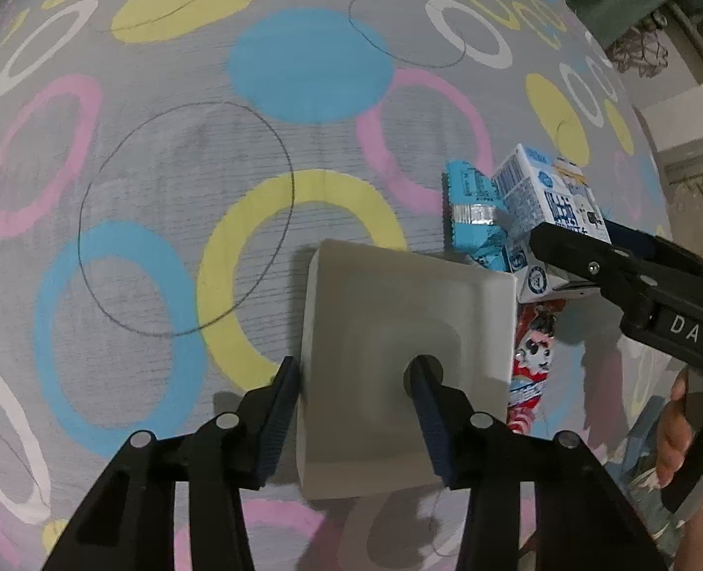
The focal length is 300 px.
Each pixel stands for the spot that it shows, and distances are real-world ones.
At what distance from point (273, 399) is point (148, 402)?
0.06 metres

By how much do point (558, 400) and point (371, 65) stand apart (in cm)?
26.6

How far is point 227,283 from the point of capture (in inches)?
4.64

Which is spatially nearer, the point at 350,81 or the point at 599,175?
the point at 350,81

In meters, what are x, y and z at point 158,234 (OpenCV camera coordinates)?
(-0.082, -0.022, 0.109)

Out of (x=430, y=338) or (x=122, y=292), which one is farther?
(x=430, y=338)

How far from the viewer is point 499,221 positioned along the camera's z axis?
0.459 ft

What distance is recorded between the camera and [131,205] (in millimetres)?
105

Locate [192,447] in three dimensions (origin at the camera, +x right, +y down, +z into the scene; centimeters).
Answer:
(-4.1, 4.1, 6.2)

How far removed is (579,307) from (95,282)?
0.31 m

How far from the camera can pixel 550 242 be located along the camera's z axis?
12.3 cm

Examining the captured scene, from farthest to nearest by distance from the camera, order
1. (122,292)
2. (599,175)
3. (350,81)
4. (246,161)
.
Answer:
(599,175) → (350,81) → (246,161) → (122,292)

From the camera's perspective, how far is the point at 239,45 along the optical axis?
12.5 cm

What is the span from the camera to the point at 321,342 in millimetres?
120

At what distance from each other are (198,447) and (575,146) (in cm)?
36.3

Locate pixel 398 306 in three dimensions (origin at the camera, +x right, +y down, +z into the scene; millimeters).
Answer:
(21, 9, 132)

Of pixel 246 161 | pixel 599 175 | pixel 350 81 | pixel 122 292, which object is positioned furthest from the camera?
pixel 599 175

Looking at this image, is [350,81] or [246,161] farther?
[350,81]

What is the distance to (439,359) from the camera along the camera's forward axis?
0.13m

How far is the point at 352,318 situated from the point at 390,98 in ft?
0.42

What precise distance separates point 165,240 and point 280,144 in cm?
6.9

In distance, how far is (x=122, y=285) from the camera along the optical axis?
10.2cm

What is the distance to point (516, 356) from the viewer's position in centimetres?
15.6
